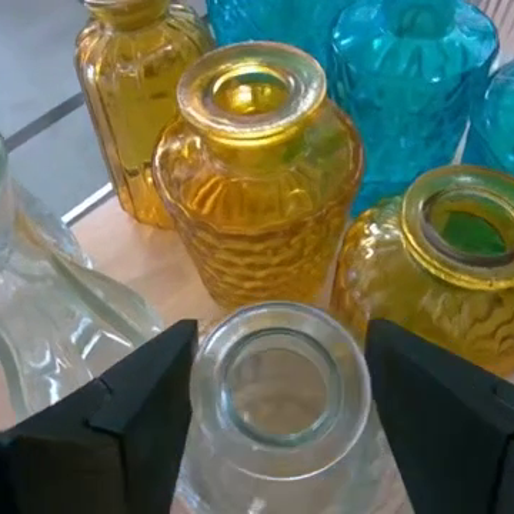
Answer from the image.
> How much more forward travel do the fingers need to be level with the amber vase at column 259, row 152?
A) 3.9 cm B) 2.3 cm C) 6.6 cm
A) 3.9 cm
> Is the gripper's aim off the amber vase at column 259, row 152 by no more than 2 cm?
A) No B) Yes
A) No
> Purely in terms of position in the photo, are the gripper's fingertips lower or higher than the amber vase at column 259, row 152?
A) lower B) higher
A) lower
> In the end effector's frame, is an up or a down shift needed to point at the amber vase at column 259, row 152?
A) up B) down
A) up
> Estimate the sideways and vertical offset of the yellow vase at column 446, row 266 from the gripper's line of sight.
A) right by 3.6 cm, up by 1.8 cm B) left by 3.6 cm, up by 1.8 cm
A) right by 3.6 cm, up by 1.8 cm
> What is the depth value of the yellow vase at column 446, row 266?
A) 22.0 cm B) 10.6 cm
B) 10.6 cm
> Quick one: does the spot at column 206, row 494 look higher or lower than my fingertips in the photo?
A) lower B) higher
A) lower
